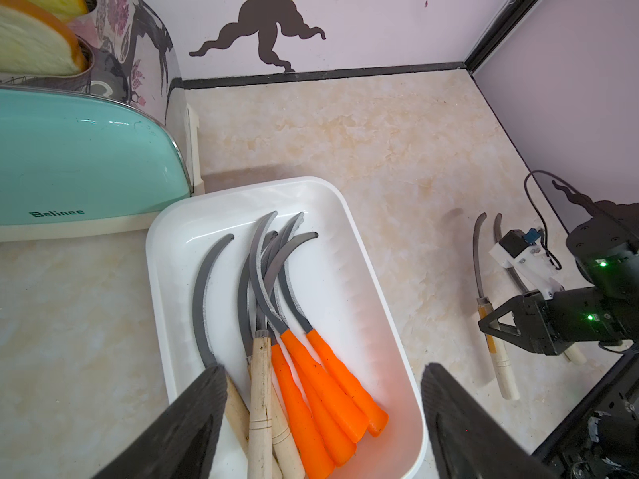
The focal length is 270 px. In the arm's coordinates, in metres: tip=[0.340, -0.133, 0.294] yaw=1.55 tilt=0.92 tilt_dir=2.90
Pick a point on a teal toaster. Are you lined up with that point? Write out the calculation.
Teal toaster: pixel (53, 163)
Where the gripper would land if lowered straight down: (263, 363)
Gap right in the picture ≈ -0.191 m
Gap up in the picture ≈ 0.142 m
Picture right, in the arm's axes = (cos(yaw), sin(yaw)) = (cos(1.55), sin(1.55)) = (0.021, 1.000)
Picture up, in the arm's axes = (-sin(yaw), cos(yaw)) = (-1.000, 0.021)
Move = gap right × picture right + gap up × picture up = -0.191 × (0.021, 1.000) + 0.142 × (-1.000, 0.021) = (-0.146, -0.188) m
Target = tip + move = (0.340, -0.133) + (-0.146, -0.188) = (0.194, -0.321) m
Distance to move = √((-0.146)² + (-0.188)²) = 0.238 m
Lined up (within 0.02 m)? 0.238 ≥ 0.02, so no
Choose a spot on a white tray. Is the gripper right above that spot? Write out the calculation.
White tray: pixel (338, 293)
Where the gripper would land if lowered straight down: (263, 363)
Gap right in the picture ≈ 0.106 m
Gap up in the picture ≈ 0.086 m
Picture right, in the arm's axes = (cos(yaw), sin(yaw)) = (cos(1.55), sin(1.55)) = (0.021, 1.000)
Picture up, in the arm's axes = (-sin(yaw), cos(yaw)) = (-1.000, 0.021)
Move = gap right × picture right + gap up × picture up = 0.106 × (0.021, 1.000) + 0.086 × (-1.000, 0.021) = (-0.084, 0.108) m
Target = tip + move = (0.340, -0.133) + (-0.084, 0.108) = (0.256, -0.025) m
Distance to move = √((-0.084)² + 0.108²) = 0.137 m
Lined up (within 0.02 m)? 0.137 ≥ 0.02, so no
